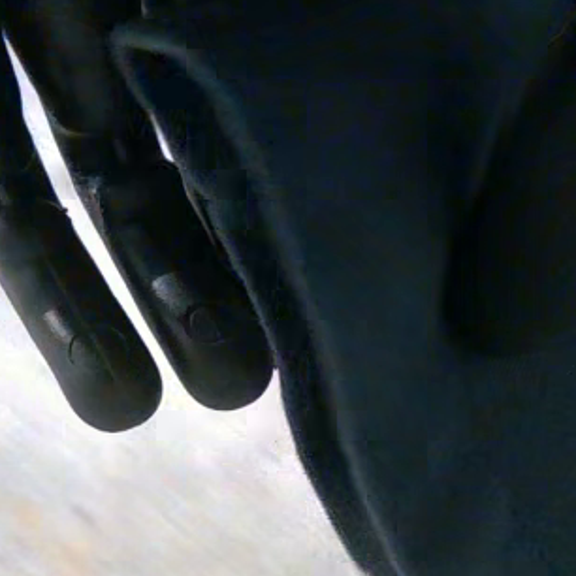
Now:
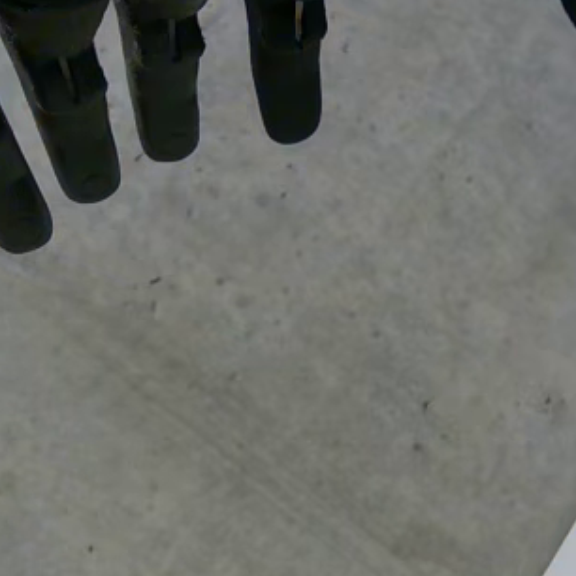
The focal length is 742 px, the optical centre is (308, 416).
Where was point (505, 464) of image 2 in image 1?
out of view
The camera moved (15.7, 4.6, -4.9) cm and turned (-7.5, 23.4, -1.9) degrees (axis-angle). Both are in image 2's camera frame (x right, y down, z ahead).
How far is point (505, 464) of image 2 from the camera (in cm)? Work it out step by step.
In image 1: out of view, so can't triangulate
Estimated depth ≈ 66.1 cm
